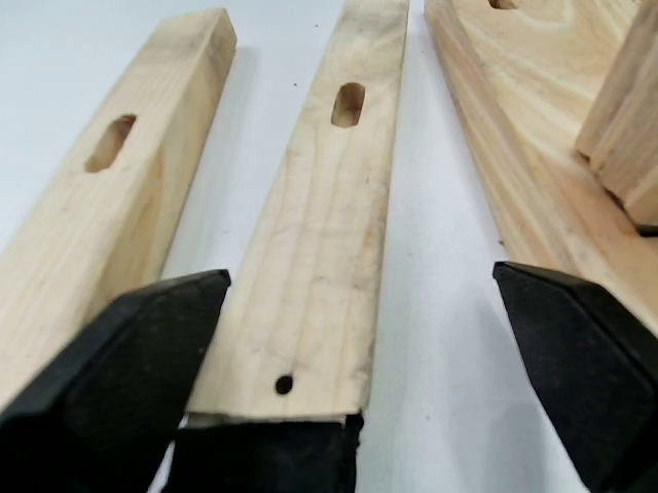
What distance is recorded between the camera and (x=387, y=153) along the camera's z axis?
0.373 feet

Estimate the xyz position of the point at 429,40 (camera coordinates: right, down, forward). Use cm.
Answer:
(5.6, -14.3, 20.1)

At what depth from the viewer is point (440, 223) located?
5.22 inches

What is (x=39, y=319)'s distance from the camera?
0.087 m

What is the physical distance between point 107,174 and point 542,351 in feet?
0.497

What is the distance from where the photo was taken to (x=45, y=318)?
0.087 metres

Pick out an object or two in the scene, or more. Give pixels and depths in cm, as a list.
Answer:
- slotted leg (309, 248): 9.5 cm

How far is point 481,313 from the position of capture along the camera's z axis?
0.111 m

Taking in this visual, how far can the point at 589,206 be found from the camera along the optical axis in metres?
0.098

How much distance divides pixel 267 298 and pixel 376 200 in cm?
4.7

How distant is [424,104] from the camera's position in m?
0.171

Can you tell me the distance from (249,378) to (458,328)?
0.072m

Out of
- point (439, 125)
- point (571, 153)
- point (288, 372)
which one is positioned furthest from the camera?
point (439, 125)

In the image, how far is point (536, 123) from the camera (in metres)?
0.120

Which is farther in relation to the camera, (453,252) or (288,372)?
(453,252)

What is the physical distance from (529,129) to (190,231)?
0.466 ft

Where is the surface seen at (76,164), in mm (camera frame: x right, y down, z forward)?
(-103, -38, 121)
